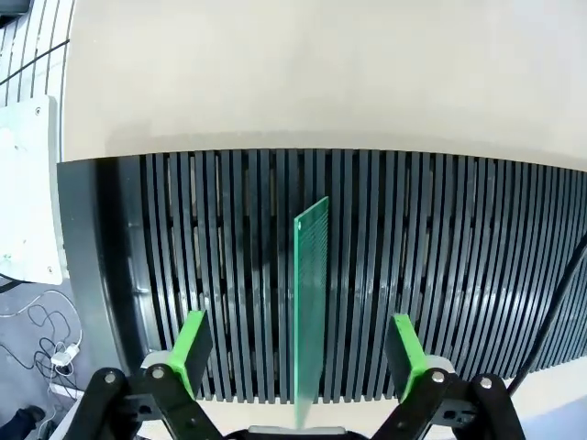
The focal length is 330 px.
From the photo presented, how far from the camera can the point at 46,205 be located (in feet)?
1.081

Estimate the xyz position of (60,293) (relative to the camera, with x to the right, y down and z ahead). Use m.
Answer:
(-1.058, 0.294, 1.203)

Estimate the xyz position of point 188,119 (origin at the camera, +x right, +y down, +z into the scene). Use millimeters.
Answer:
(-68, -71, 197)

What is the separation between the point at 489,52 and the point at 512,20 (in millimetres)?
45

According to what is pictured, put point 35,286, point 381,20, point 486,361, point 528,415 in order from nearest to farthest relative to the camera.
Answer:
point 381,20
point 486,361
point 528,415
point 35,286

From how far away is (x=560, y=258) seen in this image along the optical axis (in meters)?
0.197

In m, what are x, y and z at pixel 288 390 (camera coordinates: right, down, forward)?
(-0.003, 0.116, 0.218)

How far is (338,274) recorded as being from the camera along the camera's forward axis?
0.653ft

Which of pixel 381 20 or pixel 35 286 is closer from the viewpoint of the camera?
pixel 381 20

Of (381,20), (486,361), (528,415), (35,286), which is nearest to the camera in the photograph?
(381,20)

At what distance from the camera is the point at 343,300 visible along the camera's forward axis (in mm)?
200

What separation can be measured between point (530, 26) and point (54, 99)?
1.680 ft

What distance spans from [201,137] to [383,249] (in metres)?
0.135

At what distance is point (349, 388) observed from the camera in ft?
0.709

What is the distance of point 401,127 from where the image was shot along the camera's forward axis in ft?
0.650

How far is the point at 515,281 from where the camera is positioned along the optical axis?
0.202m

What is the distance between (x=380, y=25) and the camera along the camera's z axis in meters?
0.183

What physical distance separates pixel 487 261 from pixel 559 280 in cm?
8.4

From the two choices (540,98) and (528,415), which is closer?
(540,98)

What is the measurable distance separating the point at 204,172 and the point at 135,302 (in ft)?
0.323

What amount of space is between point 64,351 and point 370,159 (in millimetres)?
1690

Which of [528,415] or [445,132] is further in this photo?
[528,415]

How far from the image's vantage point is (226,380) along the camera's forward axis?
8.40 inches
